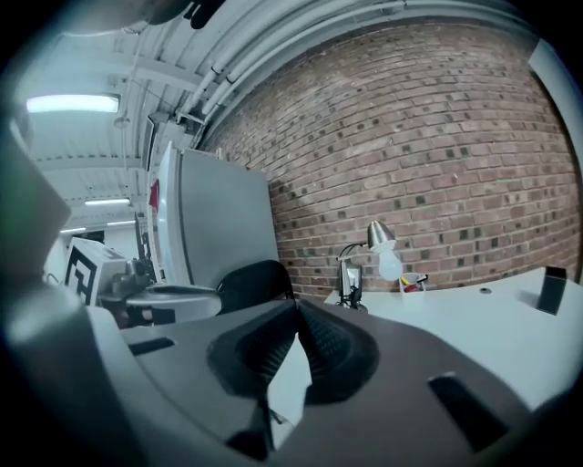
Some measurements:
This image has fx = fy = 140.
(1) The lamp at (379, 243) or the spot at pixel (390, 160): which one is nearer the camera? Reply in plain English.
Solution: When the lamp at (379, 243) and the spot at pixel (390, 160) are compared by distance to the camera, the closer is the lamp at (379, 243).
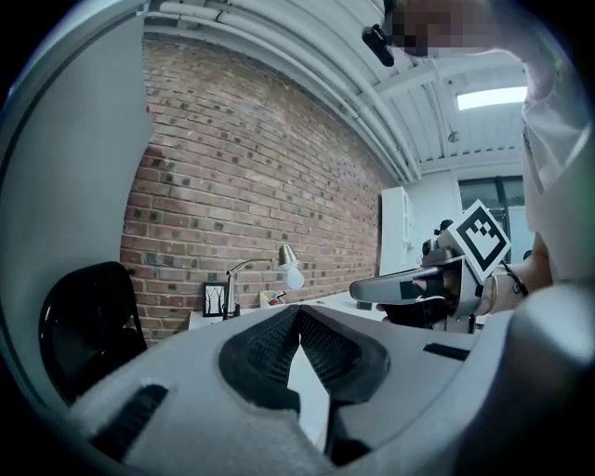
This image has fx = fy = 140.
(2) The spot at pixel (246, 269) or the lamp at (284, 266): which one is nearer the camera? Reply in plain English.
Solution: When the spot at pixel (246, 269) and the lamp at (284, 266) are compared by distance to the camera, the closer is the lamp at (284, 266).
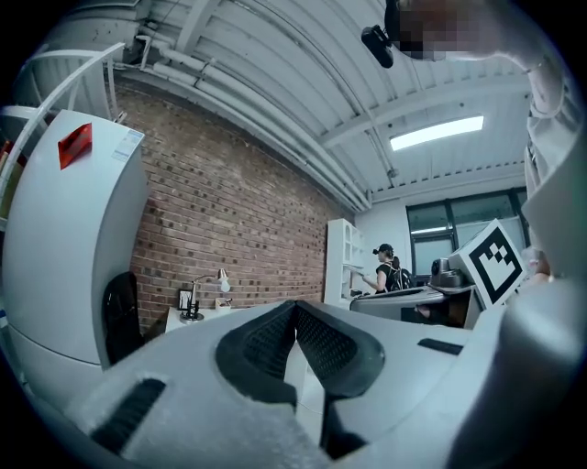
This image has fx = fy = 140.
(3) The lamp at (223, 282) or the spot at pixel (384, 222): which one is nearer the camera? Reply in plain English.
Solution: When the lamp at (223, 282) and the spot at pixel (384, 222) are compared by distance to the camera, the closer is the lamp at (223, 282).
